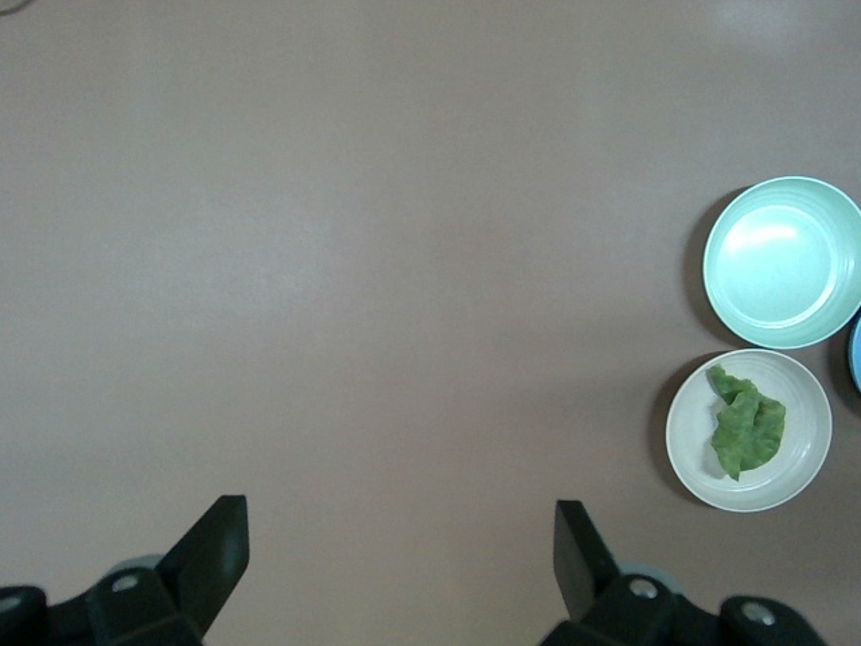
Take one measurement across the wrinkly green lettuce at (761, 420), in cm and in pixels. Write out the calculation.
True span: about 7.4 cm
Edge pixels: (719, 422), (784, 420)
Span in pixels = sqrt((784 - 719)^2 + (422 - 420)^2) = 65 px
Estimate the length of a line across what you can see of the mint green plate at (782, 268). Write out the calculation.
True span: about 19.8 cm
Edge pixels: (782, 178), (782, 347)
Span in pixels = 347 - 178 = 169 px
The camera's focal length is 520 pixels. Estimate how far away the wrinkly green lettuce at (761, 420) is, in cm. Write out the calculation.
Depth = focal length * true span / span in pixels = 520 * 7.4 / 65 = 59.2 cm
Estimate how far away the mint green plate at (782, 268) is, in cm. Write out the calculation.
Depth = focal length * true span / span in pixels = 520 * 19.8 / 169 = 60.9 cm
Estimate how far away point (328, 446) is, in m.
0.636
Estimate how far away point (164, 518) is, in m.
0.642
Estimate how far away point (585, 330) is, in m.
0.627
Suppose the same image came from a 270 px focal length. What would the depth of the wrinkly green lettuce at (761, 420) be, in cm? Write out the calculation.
Depth = focal length * true span / span in pixels = 270 * 7.4 / 65 = 30.7 cm
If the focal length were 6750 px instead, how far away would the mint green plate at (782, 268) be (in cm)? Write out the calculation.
Depth = focal length * true span / span in pixels = 6750 * 19.8 / 169 = 790.8 cm
